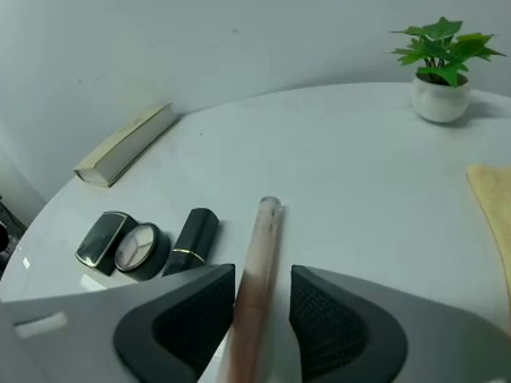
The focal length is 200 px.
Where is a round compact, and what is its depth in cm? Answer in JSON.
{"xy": [141, 250], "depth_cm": 14.1}
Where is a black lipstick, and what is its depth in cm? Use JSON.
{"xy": [192, 239], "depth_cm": 12.9}
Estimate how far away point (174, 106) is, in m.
0.429
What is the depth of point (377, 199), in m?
0.129
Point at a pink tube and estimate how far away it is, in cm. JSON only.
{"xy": [264, 232], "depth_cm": 13.0}
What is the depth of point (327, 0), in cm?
23.3
